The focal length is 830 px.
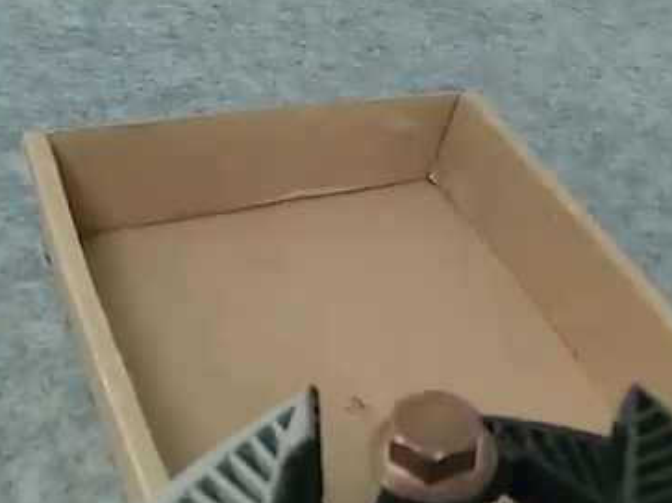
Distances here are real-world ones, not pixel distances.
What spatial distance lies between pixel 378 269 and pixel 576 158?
0.476 feet

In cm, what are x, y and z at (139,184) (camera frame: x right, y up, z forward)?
(-6.6, 2.2, 29.2)

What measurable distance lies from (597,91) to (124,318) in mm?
283

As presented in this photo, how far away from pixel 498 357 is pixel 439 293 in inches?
1.32

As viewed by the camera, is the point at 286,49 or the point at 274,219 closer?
the point at 274,219

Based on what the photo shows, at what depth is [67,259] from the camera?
9.08 inches

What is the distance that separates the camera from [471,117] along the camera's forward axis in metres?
0.318

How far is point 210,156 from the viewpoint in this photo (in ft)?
0.969

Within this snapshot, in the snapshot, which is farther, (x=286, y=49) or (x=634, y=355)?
(x=286, y=49)

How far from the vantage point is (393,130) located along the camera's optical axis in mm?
319

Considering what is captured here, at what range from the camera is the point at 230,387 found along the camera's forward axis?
25.4cm

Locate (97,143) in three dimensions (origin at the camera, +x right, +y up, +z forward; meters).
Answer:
(-0.075, 0.034, 0.278)

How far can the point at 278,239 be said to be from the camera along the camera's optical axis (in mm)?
304

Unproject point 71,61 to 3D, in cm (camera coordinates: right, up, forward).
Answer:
(-11.7, 8.4, 39.5)

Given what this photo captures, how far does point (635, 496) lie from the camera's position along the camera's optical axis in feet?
0.306

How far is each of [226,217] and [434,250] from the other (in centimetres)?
7.7

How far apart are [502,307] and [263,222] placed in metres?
0.092

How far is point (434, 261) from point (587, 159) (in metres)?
0.129

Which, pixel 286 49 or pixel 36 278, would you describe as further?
pixel 286 49

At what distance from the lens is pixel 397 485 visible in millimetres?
107

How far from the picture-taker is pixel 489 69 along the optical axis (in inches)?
17.29
